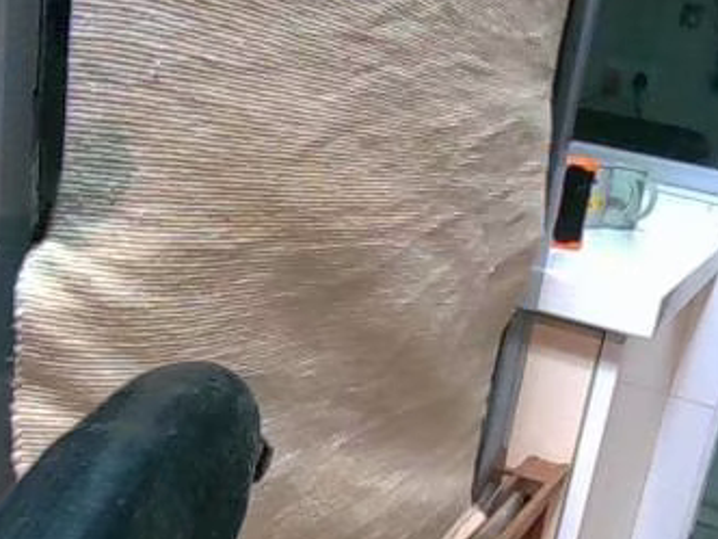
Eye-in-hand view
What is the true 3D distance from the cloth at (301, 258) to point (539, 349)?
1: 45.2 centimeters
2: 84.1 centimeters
1
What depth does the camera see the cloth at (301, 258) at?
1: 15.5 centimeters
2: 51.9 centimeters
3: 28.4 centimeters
3
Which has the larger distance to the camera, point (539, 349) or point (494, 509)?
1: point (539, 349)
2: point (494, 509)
1
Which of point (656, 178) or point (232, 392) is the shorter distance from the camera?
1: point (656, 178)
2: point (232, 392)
2
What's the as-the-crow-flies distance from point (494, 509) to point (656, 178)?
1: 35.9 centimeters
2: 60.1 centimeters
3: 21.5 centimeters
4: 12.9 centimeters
2
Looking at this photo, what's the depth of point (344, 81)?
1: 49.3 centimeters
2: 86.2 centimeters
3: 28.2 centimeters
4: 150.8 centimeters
3
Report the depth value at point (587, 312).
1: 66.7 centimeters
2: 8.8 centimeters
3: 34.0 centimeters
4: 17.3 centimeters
1
